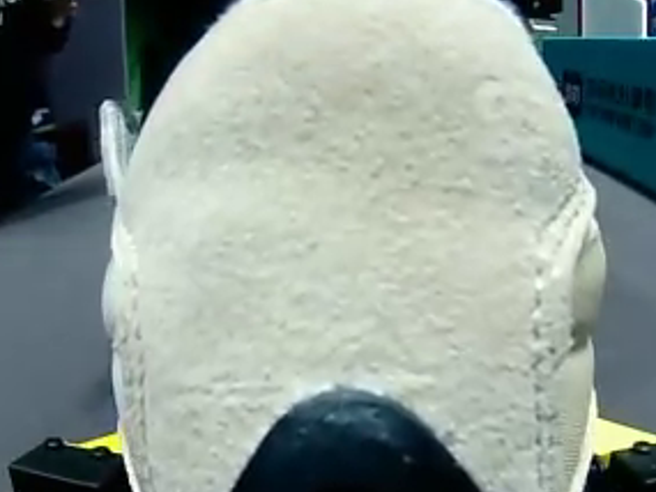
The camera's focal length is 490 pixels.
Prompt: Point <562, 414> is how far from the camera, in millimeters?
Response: ~61 mm

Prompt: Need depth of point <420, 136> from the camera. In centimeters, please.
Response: ~6.1 cm

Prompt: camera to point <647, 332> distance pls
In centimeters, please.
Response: ~17.8 cm

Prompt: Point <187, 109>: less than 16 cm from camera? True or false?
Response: True

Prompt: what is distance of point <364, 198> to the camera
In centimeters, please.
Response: ~6.2 cm

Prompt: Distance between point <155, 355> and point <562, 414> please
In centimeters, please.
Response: ~5.8 cm

